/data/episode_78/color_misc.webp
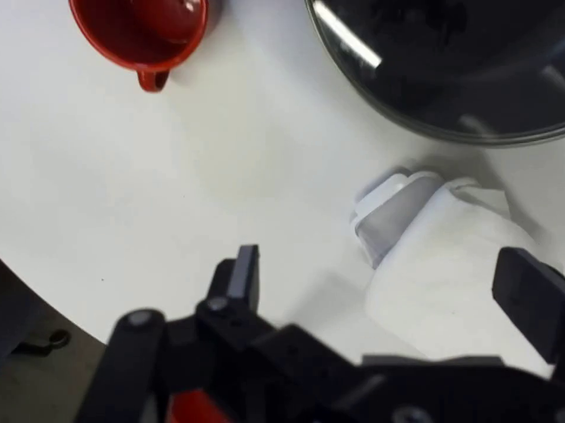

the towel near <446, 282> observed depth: 33.9 centimeters
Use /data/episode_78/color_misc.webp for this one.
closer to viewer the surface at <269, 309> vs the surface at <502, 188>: the surface at <502, 188>
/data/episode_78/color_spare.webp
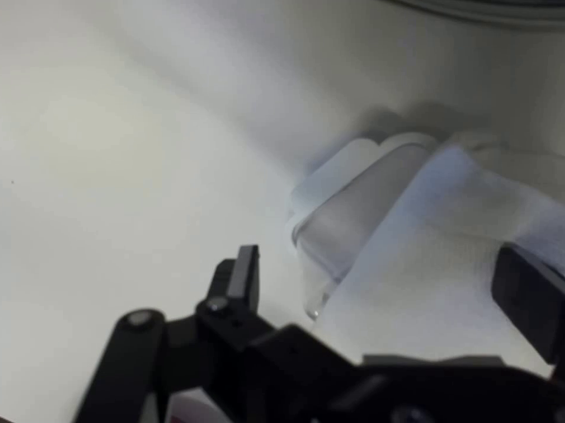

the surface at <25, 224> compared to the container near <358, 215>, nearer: the container near <358, 215>
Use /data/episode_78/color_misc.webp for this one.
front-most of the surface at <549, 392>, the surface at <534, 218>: the surface at <549, 392>
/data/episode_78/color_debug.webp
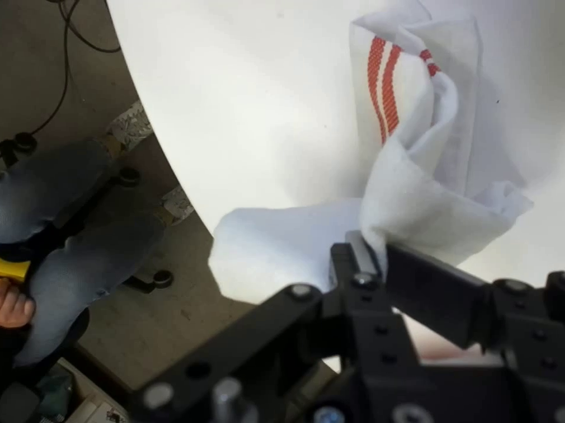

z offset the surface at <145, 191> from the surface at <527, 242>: 115.6 centimeters
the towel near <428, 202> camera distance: 15.4 centimeters
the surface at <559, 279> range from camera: 12.0 centimeters
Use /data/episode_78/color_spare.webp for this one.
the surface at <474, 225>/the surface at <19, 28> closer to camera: the surface at <474, 225>
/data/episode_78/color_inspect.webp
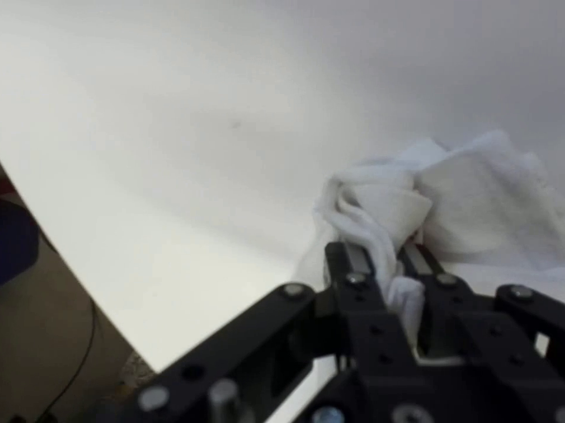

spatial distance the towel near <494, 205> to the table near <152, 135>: 14.7 centimeters
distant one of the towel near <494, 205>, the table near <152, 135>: the table
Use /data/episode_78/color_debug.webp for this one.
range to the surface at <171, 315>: 176.2 centimeters
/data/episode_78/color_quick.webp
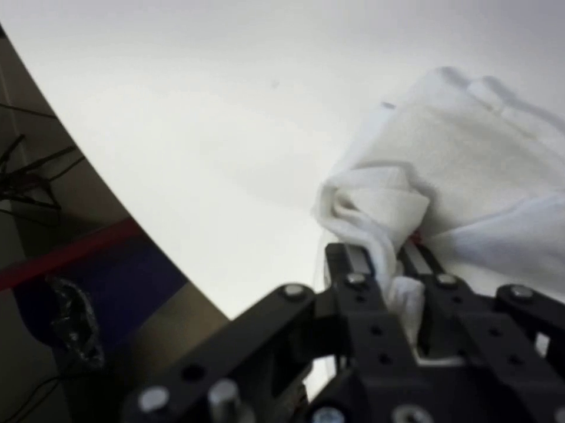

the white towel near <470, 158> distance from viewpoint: 15.0 centimeters
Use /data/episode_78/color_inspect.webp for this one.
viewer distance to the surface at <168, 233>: 21.1 centimeters
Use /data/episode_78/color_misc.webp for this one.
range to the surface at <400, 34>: 33.1 centimeters
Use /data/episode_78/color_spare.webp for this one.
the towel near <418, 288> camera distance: 16.6 centimeters
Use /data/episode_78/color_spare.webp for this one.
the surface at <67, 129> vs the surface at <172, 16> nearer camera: the surface at <172, 16>
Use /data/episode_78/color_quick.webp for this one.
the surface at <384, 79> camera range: 15.6 centimeters
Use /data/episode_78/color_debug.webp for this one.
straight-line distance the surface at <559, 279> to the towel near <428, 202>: 4.8 centimeters
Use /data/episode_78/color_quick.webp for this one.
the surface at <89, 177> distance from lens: 152.2 centimeters
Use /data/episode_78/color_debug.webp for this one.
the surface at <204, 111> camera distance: 32.0 centimeters
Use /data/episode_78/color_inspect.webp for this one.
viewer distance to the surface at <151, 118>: 19.6 centimeters
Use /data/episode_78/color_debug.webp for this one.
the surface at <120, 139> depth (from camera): 127.7 centimeters
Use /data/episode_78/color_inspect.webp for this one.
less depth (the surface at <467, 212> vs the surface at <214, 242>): the surface at <467, 212>
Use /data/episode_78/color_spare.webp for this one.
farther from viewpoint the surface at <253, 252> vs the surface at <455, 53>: the surface at <455, 53>
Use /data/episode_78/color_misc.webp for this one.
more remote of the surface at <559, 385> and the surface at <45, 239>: the surface at <45, 239>
